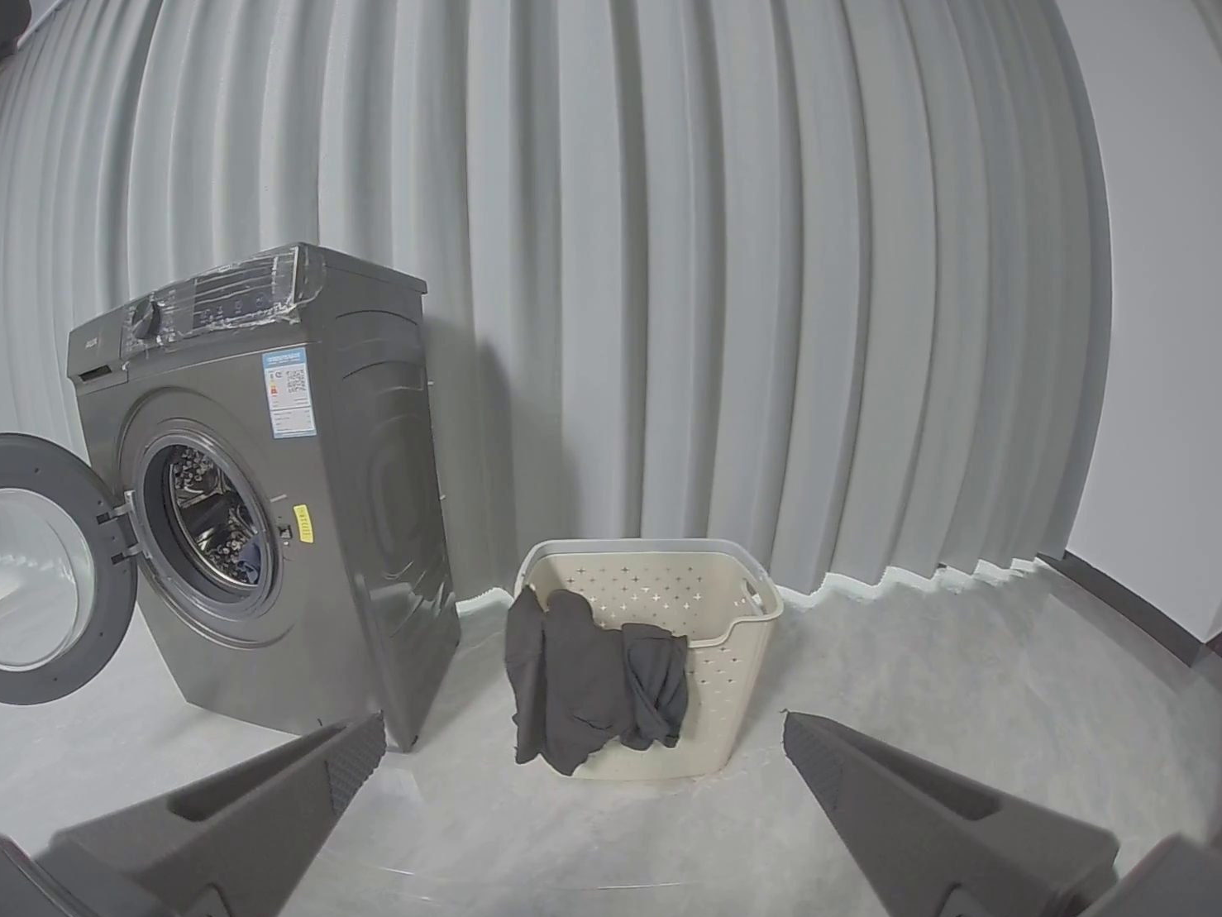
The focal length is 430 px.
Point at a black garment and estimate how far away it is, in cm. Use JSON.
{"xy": [587, 685], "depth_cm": 51.3}
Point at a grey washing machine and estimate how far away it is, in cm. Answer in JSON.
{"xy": [256, 474], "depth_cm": 52.1}
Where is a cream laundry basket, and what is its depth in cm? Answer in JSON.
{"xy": [703, 589], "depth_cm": 78.8}
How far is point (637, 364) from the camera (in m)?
0.989
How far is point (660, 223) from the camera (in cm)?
88.5
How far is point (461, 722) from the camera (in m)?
0.801
